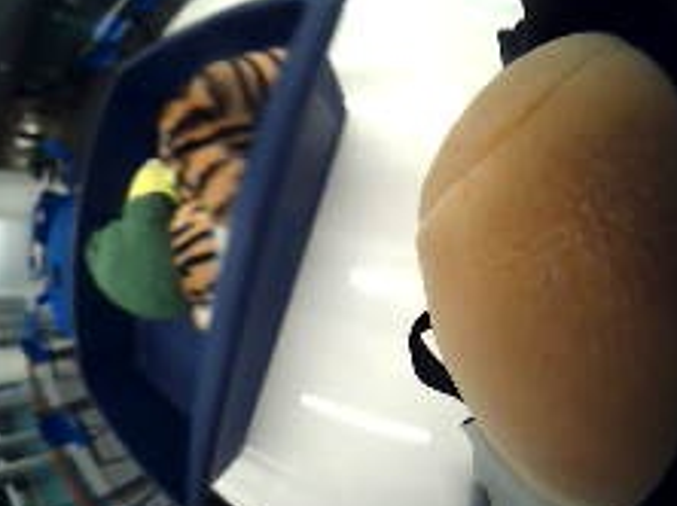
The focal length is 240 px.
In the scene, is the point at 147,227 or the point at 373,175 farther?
the point at 373,175

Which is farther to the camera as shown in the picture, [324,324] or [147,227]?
[324,324]

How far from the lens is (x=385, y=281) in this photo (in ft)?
0.60

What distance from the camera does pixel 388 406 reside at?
182 mm

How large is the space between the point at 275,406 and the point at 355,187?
0.705ft

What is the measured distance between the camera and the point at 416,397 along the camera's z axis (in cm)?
17.7

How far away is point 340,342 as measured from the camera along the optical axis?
190 mm

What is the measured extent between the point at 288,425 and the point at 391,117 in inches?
11.57

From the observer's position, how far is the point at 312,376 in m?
0.20

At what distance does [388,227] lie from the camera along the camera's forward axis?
180mm

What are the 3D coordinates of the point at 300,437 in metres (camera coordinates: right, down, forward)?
(-0.025, 0.185, 0.200)

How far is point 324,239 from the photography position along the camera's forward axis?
189 mm

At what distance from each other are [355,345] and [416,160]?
5.91 inches

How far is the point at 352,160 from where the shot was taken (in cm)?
18.3

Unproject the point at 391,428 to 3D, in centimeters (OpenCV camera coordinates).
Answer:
(5.6, 14.9, 18.2)

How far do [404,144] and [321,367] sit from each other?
191 mm

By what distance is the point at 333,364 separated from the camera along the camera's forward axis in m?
0.19

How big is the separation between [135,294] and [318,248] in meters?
0.15

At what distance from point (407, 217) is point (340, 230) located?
0.167 feet

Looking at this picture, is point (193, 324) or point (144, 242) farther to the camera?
point (193, 324)

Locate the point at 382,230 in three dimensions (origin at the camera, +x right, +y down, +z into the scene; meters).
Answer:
(0.033, -0.017, 0.181)
